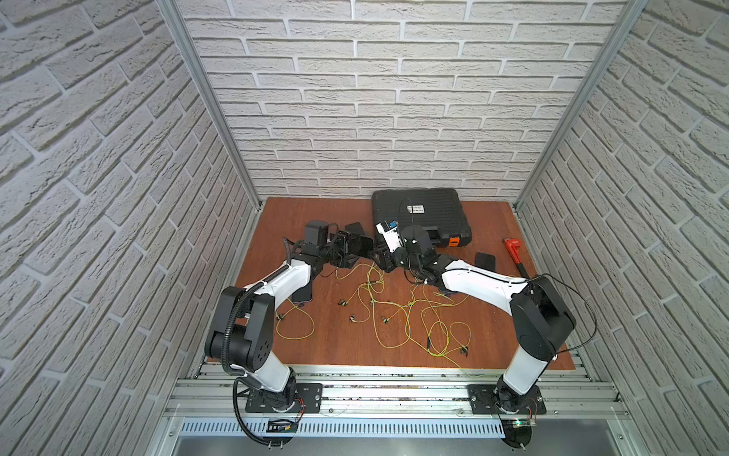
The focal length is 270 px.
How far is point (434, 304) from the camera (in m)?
0.936
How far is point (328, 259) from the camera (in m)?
0.781
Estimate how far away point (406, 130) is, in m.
1.006
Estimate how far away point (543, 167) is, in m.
1.077
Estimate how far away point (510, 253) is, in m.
1.062
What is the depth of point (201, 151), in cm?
86.9
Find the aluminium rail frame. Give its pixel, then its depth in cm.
(445, 390), 78.8 cm
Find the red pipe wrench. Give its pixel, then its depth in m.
(513, 244), 1.077 m
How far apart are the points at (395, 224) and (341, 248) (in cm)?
17.8
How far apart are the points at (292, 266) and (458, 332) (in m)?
0.570
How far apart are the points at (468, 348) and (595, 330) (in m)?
0.404
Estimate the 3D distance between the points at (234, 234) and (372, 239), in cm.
60.1
